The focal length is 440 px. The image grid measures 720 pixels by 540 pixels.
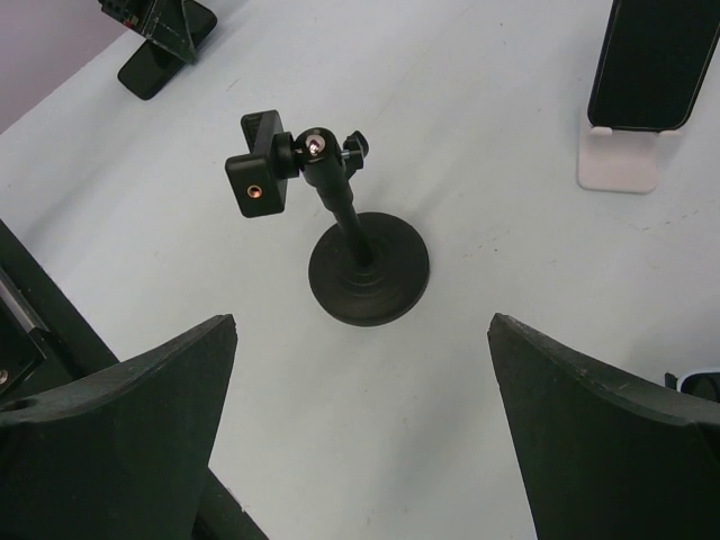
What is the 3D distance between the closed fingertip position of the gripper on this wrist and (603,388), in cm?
8.1

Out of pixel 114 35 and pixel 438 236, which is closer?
pixel 438 236

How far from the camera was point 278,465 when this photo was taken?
0.358m

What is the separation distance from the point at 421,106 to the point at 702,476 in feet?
1.572

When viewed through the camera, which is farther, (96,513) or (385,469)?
(385,469)

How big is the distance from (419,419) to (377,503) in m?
0.070

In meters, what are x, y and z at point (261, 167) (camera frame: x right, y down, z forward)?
(-0.053, -0.055, 0.227)

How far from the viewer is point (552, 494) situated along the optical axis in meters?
0.100

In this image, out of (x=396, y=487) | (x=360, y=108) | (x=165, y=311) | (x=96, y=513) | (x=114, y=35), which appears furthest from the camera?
(x=114, y=35)

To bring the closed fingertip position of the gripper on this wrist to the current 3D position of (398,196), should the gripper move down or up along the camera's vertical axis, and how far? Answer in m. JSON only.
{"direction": "up", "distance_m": 0.094}

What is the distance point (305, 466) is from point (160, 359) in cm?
28.7

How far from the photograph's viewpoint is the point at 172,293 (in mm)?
446

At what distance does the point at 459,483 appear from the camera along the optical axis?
12.90 inches

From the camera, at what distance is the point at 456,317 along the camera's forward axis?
380mm

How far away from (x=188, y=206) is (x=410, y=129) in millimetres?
259

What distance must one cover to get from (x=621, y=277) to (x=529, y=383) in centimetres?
30.9

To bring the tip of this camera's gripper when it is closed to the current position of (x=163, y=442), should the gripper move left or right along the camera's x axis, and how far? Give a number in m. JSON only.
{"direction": "left", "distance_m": 0.044}

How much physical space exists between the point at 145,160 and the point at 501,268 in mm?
434

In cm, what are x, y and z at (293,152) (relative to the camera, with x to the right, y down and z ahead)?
(-4.2, -7.1, 25.6)

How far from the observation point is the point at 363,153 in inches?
11.12

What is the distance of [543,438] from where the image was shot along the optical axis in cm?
10.5

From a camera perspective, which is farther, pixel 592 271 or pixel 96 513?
pixel 592 271

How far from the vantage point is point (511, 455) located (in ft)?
1.079

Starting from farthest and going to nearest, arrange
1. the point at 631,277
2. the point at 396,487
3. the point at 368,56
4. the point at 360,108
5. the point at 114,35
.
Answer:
1. the point at 114,35
2. the point at 368,56
3. the point at 360,108
4. the point at 631,277
5. the point at 396,487

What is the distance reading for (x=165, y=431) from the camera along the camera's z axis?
0.098 m

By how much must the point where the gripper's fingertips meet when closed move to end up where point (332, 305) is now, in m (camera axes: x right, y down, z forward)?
(-0.028, 0.012, 0.246)

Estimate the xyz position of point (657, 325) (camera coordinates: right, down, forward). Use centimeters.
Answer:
(23.3, 4.1, 34.6)
